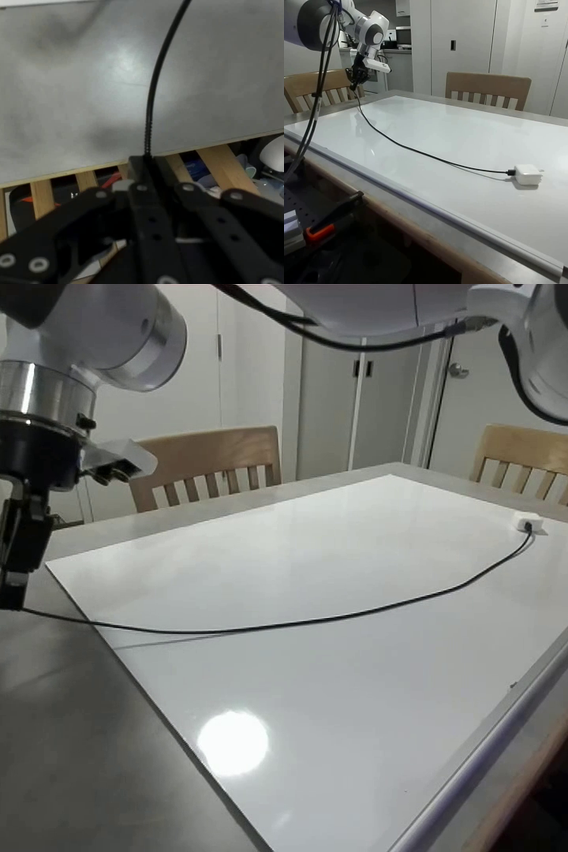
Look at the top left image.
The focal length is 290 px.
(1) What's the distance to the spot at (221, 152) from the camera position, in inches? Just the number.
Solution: 16
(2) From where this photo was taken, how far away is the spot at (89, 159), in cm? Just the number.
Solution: 25
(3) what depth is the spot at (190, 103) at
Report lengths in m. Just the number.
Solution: 0.25
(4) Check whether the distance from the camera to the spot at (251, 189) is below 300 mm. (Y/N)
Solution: N
